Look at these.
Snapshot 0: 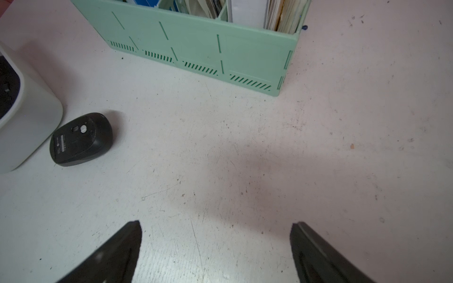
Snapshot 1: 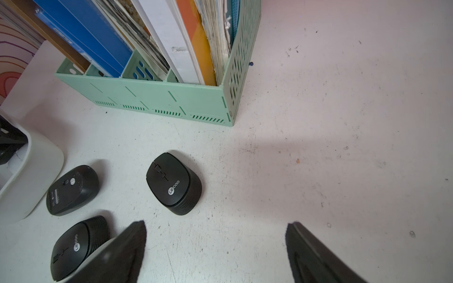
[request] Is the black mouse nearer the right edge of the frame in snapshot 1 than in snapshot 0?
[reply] Yes.
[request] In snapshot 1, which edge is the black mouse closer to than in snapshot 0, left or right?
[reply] Right.
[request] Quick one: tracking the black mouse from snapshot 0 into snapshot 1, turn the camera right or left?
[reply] Right.
